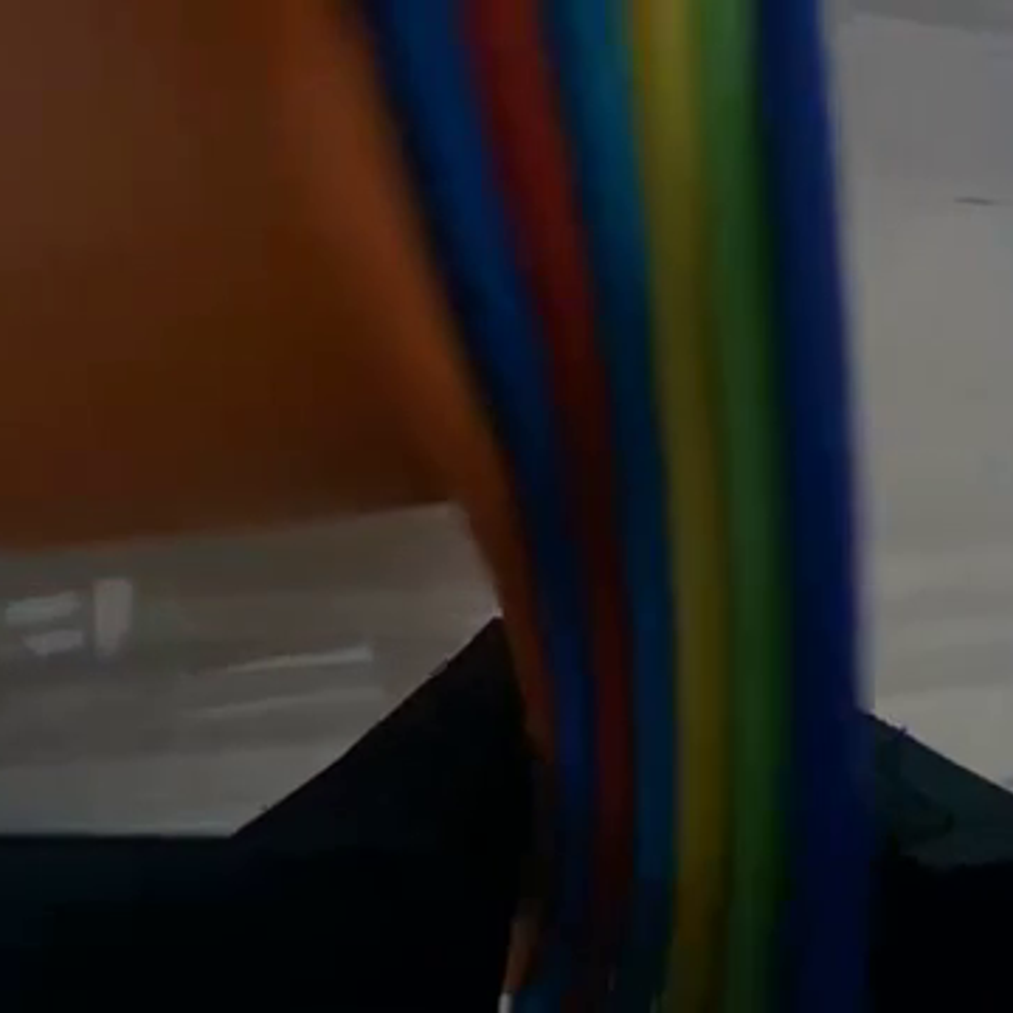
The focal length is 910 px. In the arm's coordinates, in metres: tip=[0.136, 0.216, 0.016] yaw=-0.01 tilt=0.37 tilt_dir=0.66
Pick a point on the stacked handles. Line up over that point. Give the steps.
Stacked handles: at (679, 564)
Spot straight below the gripper: (548, 614)
Error right in the picture ≈ -0.007 m (as if seen from straight overhead; perspective puts the point's pixel right of the landing spot)
Error up in the picture ≈ 0.019 m
Picture right, in the arm's axes = (cos(yaw), sin(yaw)) = (cos(-0.01), sin(-0.01)) = (1.000, -0.010)
Picture up, in the arm's axes = (-sin(yaw), cos(yaw)) = (0.010, 1.000)
Move = error right × picture right + error up × picture up = -0.007 × (1.000, -0.010) + 0.019 × (0.010, 1.000) = (-0.007, 0.019) m
New position = tip + move = (0.136, 0.216) + (-0.007, 0.019) = (0.129, 0.235) m
Distance to move = √((-0.007)² + 0.019²) = 0.02025 m
Lined up before the move (within 0.02 m)? 0.02025 ≥ 0.02, so no
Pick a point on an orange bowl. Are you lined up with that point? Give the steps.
Orange bowl: at (7, 254)
Spot straight below the gripper: (548, 614)
Error right in the picture ≈ -0.069 m
Error up in the picture ≈ 0.050 m
Picture right, in the arm's axes = (cos(yaw), sin(yaw)) = (cos(-0.01), sin(-0.01)) = (1.000, -0.010)
Picture up, in the arm's axes = (-sin(yaw), cos(yaw)) = (0.010, 1.000)
Move = error right × picture right + error up × picture up = -0.069 × (1.000, -0.010) + 0.050 × (0.010, 1.000) = (-0.069, 0.051) m
New position = tip + move = (0.136, 0.216) + (-0.069, 0.051) = (0.067, 0.267) m
Distance to move = √((-0.069)² + 0.051²) = 0.086 m
Lined up (within 0.02 m)? 0.086 ≥ 0.02, so no
